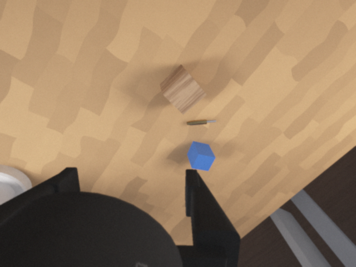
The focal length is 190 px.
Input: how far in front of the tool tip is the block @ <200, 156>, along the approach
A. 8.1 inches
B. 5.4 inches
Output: A.
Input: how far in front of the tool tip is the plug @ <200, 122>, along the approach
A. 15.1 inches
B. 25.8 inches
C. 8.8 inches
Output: C.
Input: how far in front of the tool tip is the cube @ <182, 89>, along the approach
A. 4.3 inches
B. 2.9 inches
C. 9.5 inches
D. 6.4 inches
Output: D.
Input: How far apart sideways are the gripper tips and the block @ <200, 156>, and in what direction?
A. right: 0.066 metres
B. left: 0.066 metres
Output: A.
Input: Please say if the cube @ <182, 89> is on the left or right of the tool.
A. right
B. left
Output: A.
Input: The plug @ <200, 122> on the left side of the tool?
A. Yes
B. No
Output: B.
